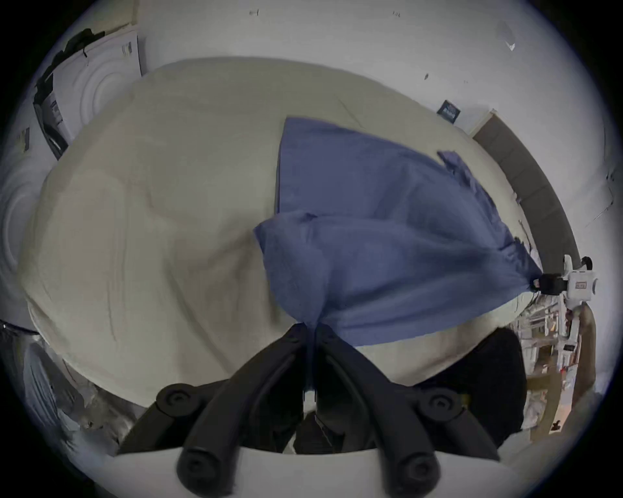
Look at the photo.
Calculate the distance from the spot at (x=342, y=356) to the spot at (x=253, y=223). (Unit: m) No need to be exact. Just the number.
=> 0.16
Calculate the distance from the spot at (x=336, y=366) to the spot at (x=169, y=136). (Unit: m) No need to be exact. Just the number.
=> 0.37
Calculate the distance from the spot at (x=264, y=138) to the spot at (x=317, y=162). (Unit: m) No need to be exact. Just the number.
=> 0.09
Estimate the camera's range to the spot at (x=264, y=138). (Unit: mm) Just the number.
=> 240
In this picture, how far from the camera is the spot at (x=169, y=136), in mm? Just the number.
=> 204
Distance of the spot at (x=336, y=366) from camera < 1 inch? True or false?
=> false
